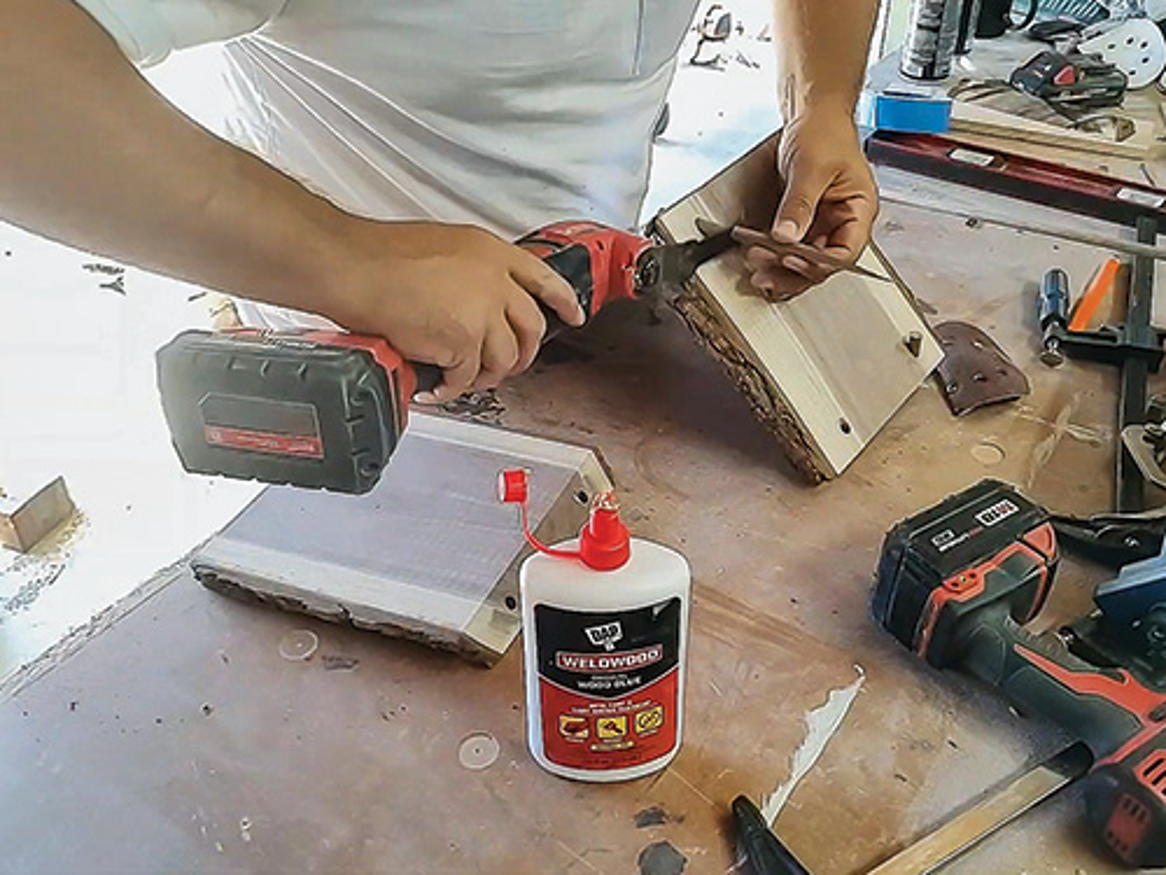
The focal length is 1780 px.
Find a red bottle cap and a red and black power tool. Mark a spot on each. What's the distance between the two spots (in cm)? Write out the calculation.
Red bottle cap: at (593, 537), depth: about 94.2 cm
Red and black power tool: at (364, 376), depth: about 99.3 cm
Offset across the image: about 15.4 cm
Depth offset = 99.3 - 94.2 = 5.1 cm
Total distance = sqrt(offset across the image^2 + depth offset^2) = sqrt(15.4^2 + 5.1^2) = 16.2 cm
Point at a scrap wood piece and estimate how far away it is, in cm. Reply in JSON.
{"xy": [803, 337], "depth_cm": 122.8}
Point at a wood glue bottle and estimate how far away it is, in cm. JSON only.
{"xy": [602, 647], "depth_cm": 93.8}
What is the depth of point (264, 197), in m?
0.979
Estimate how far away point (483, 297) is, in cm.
105.1
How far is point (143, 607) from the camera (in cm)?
109.2
